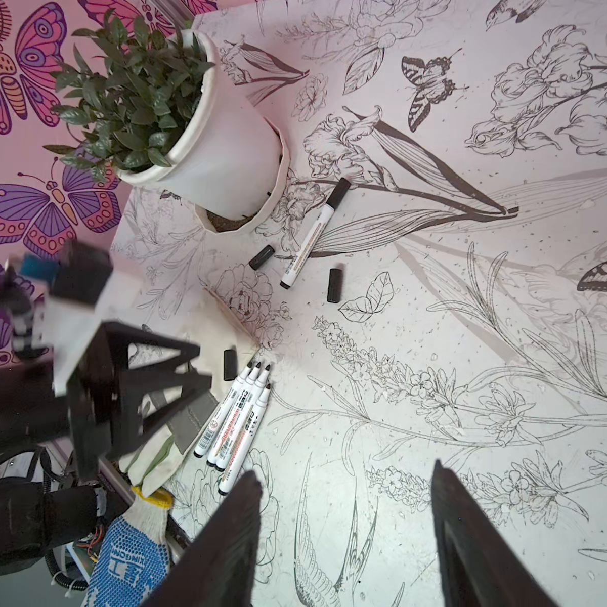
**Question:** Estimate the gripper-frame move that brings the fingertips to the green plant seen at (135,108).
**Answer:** Left by 0.193 metres; up by 0.090 metres; forward by 0.305 metres.

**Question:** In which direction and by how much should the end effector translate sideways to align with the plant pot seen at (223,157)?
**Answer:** Left by 0.126 metres.

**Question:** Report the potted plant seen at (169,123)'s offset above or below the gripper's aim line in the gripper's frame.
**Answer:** Up by 0.078 metres.

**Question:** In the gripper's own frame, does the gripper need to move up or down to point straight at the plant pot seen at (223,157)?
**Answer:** Up.

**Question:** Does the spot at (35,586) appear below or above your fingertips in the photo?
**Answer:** Below.

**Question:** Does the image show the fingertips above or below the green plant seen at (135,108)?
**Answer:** Below.

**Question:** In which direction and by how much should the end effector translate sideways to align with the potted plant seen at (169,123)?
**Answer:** Left by 0.166 metres.

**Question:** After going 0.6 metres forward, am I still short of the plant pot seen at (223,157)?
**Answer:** No.

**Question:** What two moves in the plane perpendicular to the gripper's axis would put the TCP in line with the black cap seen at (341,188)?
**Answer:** Right by 0.001 metres; up by 0.013 metres.

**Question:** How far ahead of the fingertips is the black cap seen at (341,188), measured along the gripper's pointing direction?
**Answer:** Around 0.342 metres.

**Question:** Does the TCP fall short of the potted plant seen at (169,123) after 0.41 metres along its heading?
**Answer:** No.

